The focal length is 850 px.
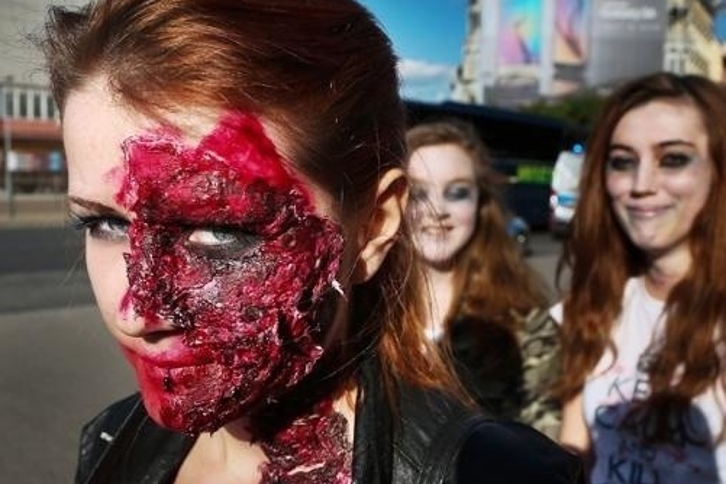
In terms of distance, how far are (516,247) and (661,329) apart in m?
1.24

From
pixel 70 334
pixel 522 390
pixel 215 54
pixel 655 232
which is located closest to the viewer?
pixel 215 54

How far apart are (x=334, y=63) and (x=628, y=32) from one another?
2027 inches

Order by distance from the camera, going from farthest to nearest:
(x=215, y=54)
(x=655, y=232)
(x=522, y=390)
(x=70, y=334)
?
(x=70, y=334) → (x=522, y=390) → (x=655, y=232) → (x=215, y=54)

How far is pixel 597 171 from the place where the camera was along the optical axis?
236 cm

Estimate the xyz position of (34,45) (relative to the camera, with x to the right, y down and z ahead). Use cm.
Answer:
(-51, -31, 132)

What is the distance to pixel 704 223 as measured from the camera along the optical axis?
84.6 inches

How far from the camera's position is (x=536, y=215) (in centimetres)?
2612

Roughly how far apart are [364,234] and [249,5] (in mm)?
353

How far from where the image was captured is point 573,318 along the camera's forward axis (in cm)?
233

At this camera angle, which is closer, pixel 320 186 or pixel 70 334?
pixel 320 186

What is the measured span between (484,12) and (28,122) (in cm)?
2836

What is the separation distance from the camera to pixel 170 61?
1.06m

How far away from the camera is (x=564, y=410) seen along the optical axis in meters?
2.27

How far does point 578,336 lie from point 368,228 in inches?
48.4

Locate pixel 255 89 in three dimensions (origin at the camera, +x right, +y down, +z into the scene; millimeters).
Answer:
(-136, -193, 1072)

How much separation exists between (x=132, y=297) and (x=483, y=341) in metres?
1.97

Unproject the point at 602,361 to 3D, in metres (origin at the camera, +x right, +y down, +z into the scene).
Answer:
(0.62, 0.31, 2.21)

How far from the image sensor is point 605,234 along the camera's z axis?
93.5 inches

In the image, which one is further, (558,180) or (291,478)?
(558,180)

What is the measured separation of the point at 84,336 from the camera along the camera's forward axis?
339 inches

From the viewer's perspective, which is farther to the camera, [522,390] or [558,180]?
[558,180]

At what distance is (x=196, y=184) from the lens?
108 centimetres
